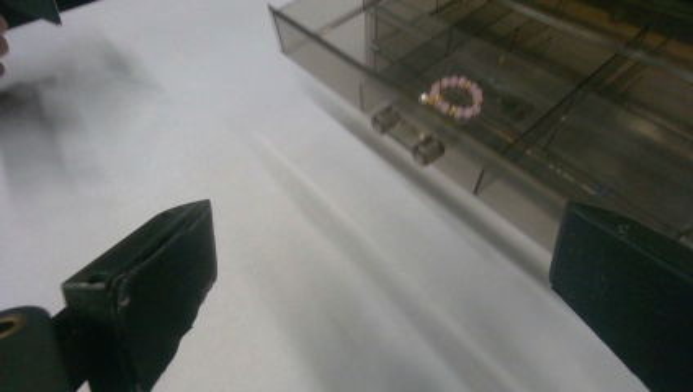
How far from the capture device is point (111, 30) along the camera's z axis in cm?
38.7

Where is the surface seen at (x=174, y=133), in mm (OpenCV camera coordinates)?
(-138, -50, 285)

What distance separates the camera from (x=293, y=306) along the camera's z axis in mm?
198

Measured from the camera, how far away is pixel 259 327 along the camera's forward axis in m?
0.192

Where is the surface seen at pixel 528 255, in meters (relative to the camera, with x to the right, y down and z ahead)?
(0.106, 0.035, 0.206)

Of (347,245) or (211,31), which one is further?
(211,31)

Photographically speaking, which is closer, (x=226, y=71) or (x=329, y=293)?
(x=329, y=293)

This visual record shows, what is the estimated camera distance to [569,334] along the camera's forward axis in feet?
0.590

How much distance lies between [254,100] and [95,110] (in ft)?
0.464

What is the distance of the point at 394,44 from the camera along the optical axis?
0.811 ft

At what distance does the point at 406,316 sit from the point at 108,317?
160 millimetres

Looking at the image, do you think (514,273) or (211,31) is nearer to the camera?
(514,273)

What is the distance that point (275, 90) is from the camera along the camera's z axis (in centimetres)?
30.7

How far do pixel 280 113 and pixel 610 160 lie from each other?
0.223m

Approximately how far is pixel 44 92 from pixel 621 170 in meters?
0.450

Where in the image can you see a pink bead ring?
(455, 97)

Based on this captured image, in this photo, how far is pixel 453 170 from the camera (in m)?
0.151

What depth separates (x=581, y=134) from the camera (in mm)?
178
